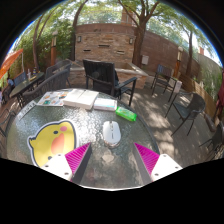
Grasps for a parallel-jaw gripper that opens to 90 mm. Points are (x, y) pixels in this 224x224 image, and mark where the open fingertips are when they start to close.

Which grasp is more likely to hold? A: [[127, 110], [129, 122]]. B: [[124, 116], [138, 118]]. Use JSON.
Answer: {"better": "A", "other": "finger_hits_object"}

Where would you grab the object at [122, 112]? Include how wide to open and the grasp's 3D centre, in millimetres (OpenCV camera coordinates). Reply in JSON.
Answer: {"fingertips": [[129, 122], [135, 112]], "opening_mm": 76, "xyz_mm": [90, 22, 376]}

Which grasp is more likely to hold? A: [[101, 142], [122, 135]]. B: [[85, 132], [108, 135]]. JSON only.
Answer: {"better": "A", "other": "finger_hits_object"}

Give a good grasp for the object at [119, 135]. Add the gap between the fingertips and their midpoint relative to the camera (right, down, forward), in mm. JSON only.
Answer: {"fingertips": [[99, 133], [122, 133]], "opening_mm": 80, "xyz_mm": [-3, 76, 296]}

